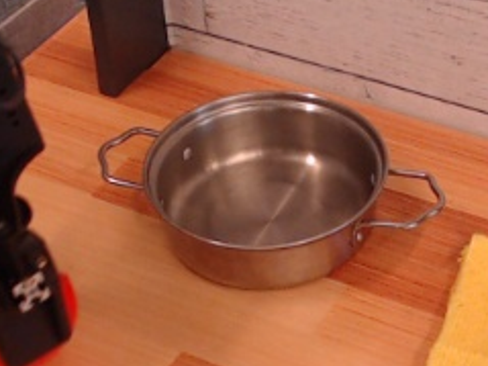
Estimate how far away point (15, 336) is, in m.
0.420
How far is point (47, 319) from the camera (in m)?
0.426
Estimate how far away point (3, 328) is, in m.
0.405
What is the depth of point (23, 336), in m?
0.422
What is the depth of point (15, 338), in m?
0.412
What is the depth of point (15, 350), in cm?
41.5
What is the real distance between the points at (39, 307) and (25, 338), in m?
0.012
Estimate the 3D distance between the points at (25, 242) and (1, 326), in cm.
2.9
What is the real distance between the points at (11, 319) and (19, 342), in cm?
1.0
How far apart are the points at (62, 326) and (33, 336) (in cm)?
1.1
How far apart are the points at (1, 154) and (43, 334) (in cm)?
6.3
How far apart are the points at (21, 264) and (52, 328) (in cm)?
4.3
